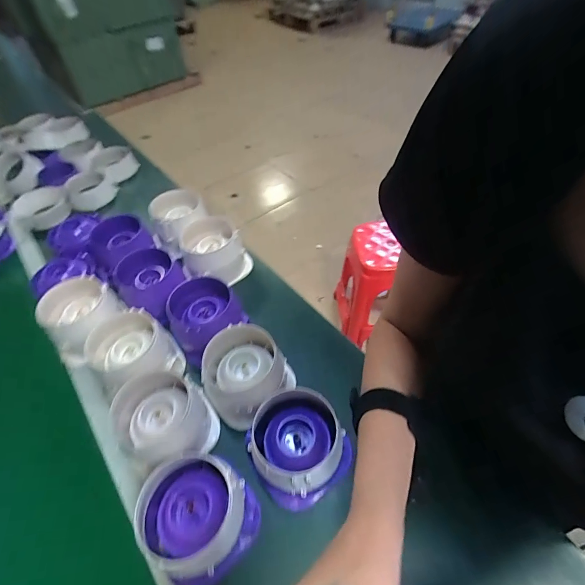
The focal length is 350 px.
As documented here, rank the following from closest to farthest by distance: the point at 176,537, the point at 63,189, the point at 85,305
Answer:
the point at 176,537 → the point at 85,305 → the point at 63,189

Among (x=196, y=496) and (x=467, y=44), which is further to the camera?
(x=196, y=496)

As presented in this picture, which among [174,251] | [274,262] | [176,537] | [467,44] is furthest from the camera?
[274,262]

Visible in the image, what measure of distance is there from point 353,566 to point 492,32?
0.294 metres

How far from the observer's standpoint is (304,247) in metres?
2.102

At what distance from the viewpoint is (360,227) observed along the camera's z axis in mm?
1358

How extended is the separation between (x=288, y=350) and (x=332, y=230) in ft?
4.662

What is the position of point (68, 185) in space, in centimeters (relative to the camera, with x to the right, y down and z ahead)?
(-64.2, -30.7, 101.1)

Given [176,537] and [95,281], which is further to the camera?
[95,281]

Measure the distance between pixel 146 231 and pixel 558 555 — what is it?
3.008ft

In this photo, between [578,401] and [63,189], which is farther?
[63,189]

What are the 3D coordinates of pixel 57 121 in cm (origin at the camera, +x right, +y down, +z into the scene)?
(-86.0, -62.7, 128.9)

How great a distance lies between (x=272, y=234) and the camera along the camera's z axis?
1.975 m

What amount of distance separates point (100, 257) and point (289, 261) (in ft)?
4.619

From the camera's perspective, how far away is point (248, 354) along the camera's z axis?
23.17 inches

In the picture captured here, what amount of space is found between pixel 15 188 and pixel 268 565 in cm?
127.1

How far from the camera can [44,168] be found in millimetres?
1113

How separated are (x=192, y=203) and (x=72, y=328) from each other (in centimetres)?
40.6

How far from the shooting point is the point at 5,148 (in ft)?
4.035

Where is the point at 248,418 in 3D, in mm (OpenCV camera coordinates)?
(-69, 196, 549)

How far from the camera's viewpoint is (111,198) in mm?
1088

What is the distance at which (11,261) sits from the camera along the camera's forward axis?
909 mm

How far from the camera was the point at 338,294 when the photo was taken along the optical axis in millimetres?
1706
